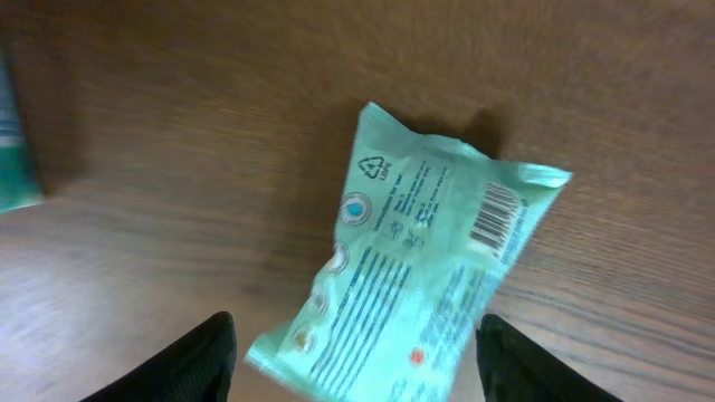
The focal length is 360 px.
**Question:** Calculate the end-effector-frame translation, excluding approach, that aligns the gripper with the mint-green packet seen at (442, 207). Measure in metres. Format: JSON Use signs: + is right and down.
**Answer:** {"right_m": 0.031, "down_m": -0.016}

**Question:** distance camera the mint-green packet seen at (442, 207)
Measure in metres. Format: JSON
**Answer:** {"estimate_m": 0.126}

